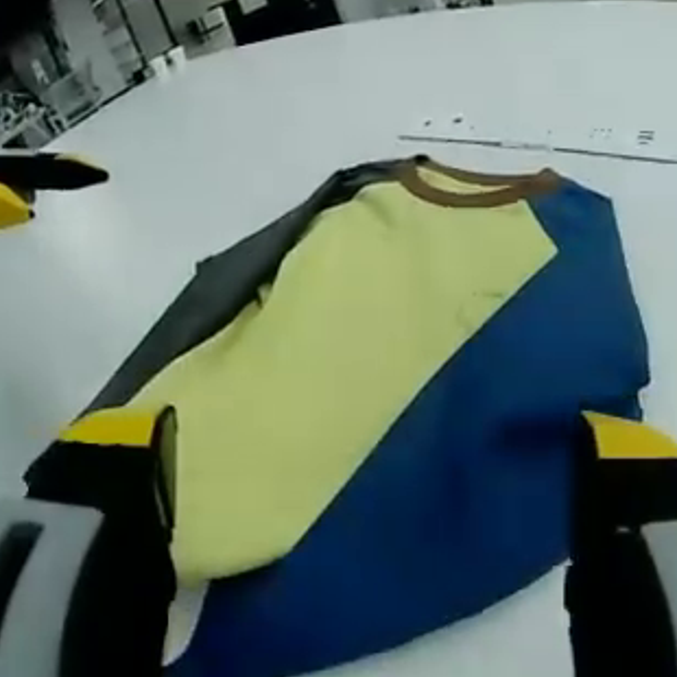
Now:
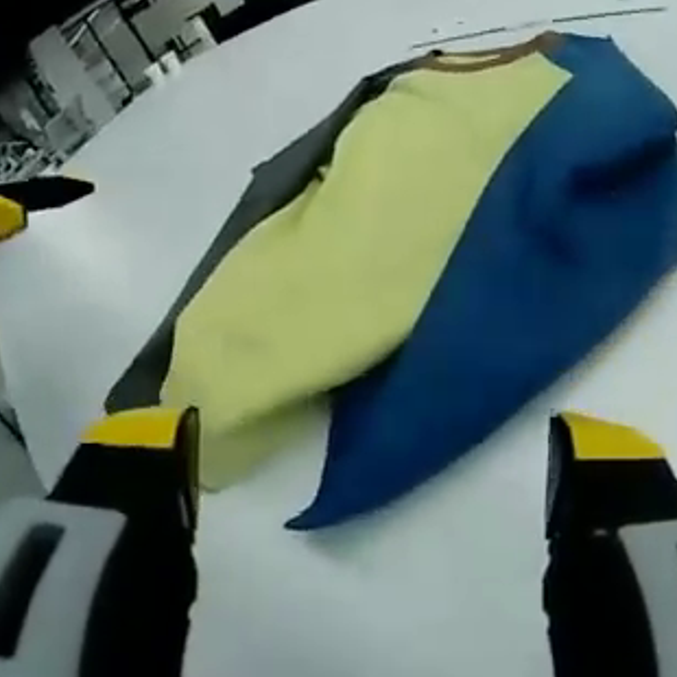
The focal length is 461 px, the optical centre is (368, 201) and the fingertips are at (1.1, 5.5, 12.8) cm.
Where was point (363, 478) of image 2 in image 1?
[232, 659]
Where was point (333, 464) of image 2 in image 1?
[202, 637]
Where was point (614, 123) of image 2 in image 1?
[579, 357]
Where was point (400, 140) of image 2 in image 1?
[352, 279]
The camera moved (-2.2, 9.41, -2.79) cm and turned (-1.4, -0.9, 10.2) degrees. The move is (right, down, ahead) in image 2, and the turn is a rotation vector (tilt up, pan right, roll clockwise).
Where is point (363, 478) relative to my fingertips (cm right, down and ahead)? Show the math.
Same point in image 1: (232, 659)
Lens distortion: too large to triangulate
Depth by eye ≈ 14.4 cm
Right of the camera ≈ -0.2 cm
Down from the camera ≈ 9.9 cm
From the fingertips = (right, down, depth) - fingertips = (-0.2, 9.9, 14.4) - (1.1, 5.5, 12.8) = (-1.3, 4.4, 1.6) cm
Would the fingertips close on that exact spot? no
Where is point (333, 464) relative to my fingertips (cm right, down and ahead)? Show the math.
Same point in image 1: (202, 637)
Lens distortion: too large to triangulate
Depth by eye ≈ 15.7 cm
Right of the camera ≈ -1.4 cm
Down from the camera ≈ 10.1 cm
From the fingertips = (right, down, depth) - fingertips = (-1.4, 10.1, 15.7) - (1.1, 5.5, 12.8) = (-2.5, 4.6, 2.9) cm
Would the fingertips close on that exact spot? no
